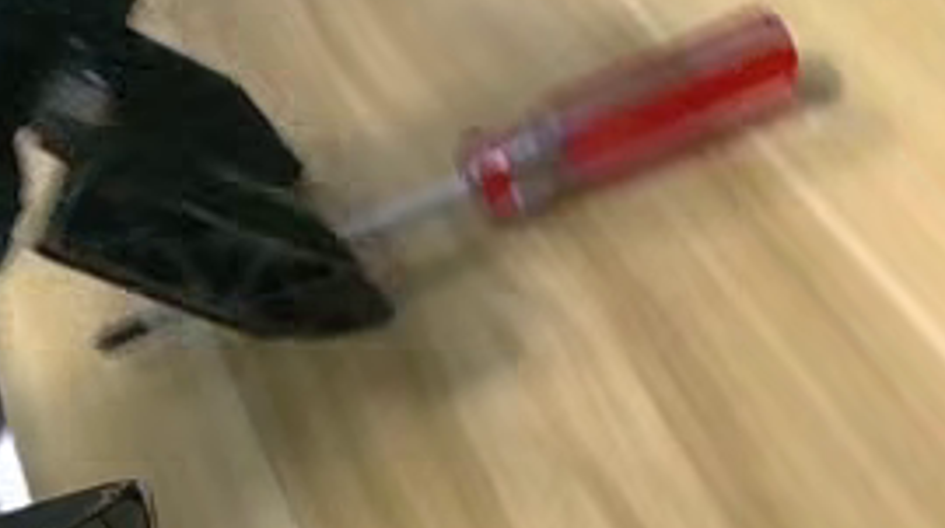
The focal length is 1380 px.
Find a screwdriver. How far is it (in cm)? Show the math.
Location: (722, 75)
Opposite edges: (549, 97), (589, 187)
Size in the image = sqrt((589 - 549)^2 + (187 - 97)^2) = 98 px
Actual size: about 2.4 cm
Distance from the camera = focal length * actual size / size in the image = 1380 * 2.4 / 98 = 33.8 cm
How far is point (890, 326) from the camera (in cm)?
29.6
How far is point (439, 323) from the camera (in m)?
0.324
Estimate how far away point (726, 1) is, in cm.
37.1
